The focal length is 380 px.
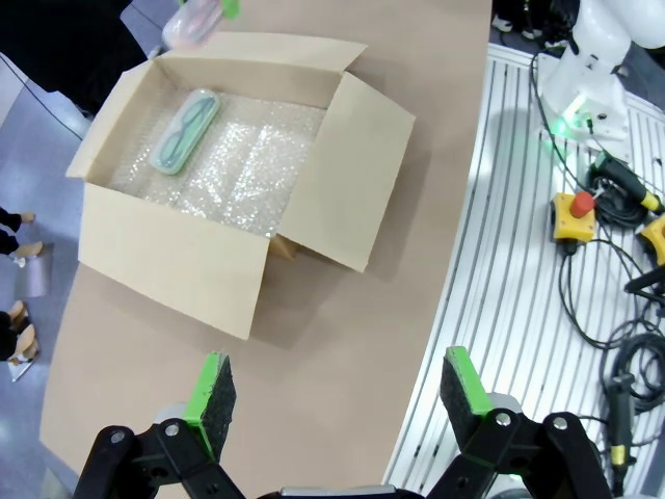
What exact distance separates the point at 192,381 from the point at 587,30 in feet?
2.89

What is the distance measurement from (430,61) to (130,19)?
2.63 metres

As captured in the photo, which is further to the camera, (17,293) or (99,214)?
(17,293)

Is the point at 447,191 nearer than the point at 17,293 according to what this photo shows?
Yes

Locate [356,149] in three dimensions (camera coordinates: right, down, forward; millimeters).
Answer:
(31, -134, 463)

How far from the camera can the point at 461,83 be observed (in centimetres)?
56.2

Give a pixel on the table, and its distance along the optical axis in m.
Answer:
(420,127), 0.549 m

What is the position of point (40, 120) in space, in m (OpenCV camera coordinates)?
(-2.171, -1.005, 2.058)

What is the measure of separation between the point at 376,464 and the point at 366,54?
0.65 m

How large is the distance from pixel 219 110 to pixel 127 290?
34.0cm

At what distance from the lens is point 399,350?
0.47 m

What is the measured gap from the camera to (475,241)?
2.105 feet

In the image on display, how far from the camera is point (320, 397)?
46.7 cm

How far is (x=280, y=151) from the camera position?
1.823 ft

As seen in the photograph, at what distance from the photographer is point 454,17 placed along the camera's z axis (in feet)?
1.99

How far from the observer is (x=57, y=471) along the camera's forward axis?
132.9 centimetres

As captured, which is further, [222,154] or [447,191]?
[222,154]

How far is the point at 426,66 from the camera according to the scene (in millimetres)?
580
